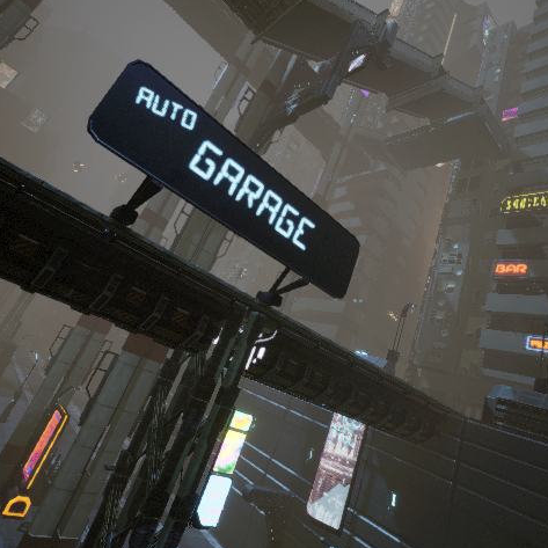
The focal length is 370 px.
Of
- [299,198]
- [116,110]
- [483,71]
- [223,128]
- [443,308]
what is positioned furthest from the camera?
[483,71]

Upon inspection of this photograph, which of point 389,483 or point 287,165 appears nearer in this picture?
point 389,483

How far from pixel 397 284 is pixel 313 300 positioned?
41.5ft

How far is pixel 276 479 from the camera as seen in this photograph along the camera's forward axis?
2542 centimetres

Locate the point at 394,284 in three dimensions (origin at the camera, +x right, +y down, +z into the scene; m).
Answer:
(16.28, 1.20, 49.39)

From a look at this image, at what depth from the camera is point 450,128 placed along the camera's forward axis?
34.4 metres

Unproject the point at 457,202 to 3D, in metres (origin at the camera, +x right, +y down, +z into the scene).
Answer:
(19.35, -7.67, 37.50)

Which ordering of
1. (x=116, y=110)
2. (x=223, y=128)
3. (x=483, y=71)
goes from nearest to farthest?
(x=116, y=110) < (x=223, y=128) < (x=483, y=71)

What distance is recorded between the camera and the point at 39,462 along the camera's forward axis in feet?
69.2

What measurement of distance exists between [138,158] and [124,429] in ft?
53.2

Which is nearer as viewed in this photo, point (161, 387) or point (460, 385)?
point (161, 387)

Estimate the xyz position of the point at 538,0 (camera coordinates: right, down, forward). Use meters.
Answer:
(31.14, -32.24, 38.98)

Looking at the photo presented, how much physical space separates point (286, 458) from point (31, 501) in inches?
573

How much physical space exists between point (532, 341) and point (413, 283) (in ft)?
87.3

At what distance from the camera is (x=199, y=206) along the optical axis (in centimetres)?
814

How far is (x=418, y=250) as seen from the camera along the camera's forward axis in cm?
5308

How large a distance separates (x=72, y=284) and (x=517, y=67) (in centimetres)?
5318

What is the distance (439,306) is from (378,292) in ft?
44.9

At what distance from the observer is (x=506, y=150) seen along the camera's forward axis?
3407cm

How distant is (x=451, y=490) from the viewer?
57.5ft

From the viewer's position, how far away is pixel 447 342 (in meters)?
32.0

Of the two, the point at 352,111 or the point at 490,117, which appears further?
the point at 352,111

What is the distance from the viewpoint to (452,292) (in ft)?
111
